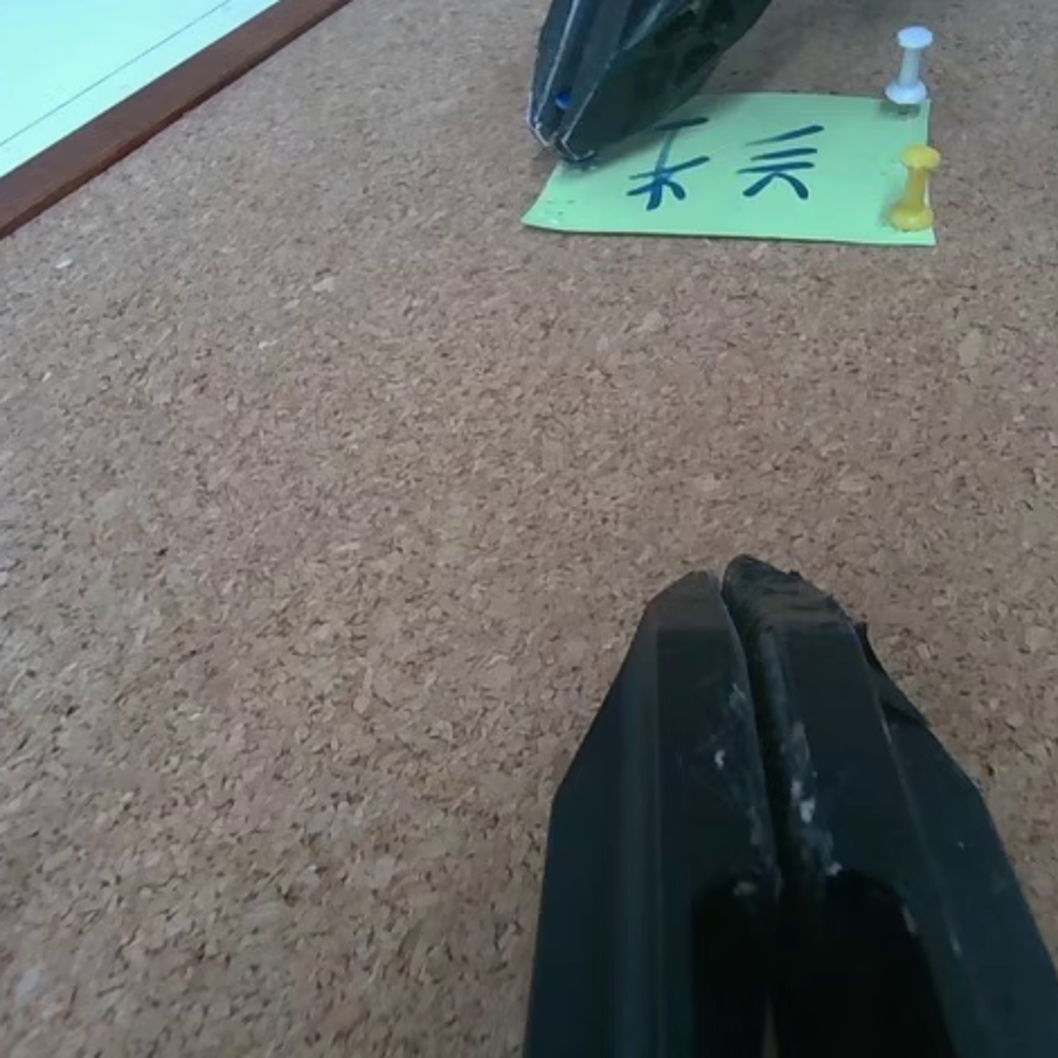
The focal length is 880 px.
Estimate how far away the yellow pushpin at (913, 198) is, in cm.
14.0
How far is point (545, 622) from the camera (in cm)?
10.8
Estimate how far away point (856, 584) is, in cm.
10.8
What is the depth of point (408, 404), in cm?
13.5
